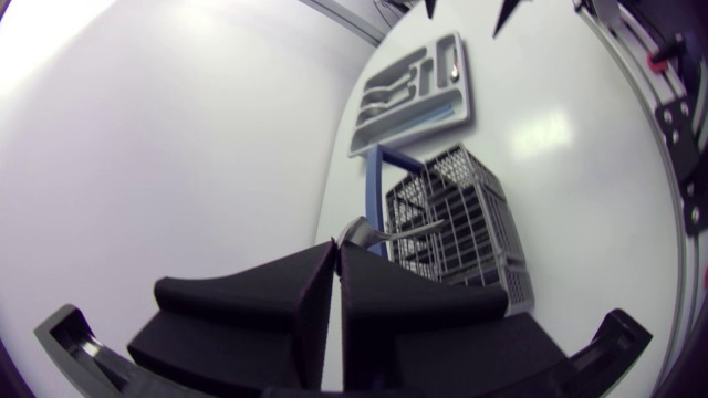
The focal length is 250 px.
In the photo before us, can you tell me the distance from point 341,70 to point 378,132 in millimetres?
586

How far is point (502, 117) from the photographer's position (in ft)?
1.198

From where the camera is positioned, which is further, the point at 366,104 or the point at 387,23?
the point at 387,23

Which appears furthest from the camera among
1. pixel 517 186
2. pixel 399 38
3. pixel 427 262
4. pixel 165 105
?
pixel 399 38

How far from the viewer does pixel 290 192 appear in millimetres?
807

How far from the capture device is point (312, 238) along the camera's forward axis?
81.0cm

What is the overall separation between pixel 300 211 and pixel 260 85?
47.9cm

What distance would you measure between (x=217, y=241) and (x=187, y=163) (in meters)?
0.246

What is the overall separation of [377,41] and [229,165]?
769 mm

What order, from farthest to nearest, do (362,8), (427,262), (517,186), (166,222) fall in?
(362,8), (166,222), (517,186), (427,262)

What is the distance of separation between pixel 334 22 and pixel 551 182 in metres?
1.309

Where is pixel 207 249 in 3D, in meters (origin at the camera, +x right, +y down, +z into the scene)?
(-0.382, 0.194, 0.612)

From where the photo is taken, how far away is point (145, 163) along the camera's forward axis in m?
0.555

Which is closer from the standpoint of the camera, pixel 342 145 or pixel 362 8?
pixel 342 145

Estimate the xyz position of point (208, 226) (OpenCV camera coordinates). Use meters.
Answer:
(-0.383, 0.130, 0.631)

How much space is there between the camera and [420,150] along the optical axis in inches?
20.60

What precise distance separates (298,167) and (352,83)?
1.733ft

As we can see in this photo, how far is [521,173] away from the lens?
310 mm

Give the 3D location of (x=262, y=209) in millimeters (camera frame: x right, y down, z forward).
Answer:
(-248, 90, 740)

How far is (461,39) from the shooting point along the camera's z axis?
20.12 inches

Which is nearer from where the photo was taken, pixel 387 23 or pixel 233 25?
pixel 233 25

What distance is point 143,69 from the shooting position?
1.912 ft

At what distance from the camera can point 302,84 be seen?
3.120 ft
